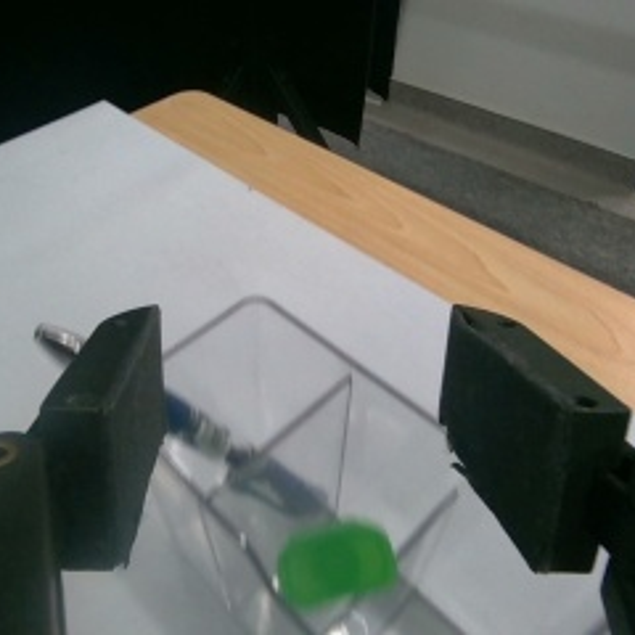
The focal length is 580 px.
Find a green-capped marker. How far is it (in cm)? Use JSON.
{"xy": [337, 562], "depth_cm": 11.5}
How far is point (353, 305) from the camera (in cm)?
32.6
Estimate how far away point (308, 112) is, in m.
1.336
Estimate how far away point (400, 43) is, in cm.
164.7
